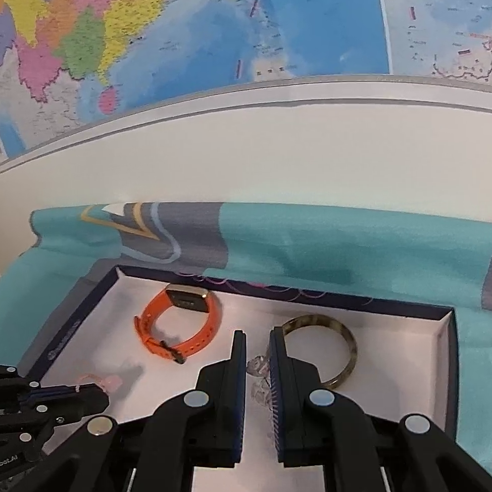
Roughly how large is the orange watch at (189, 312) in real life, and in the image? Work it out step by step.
Real span ≈ 6.5 cm
Edges: (151, 351), (210, 292)
Apparent span = √((210 - 151)² + (351 - 292)²) = 83 px
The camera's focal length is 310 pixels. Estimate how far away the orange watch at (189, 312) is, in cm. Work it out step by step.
Distance from the camera = focal length · real span / apparent span = 310 · 6.5 / 83 = 24.3 cm
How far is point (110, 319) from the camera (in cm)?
27.0
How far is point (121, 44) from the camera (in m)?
0.223
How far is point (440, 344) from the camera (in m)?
0.179
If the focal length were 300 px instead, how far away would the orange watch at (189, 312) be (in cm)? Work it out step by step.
Distance from the camera = focal length · real span / apparent span = 300 · 6.5 / 83 = 23.5 cm
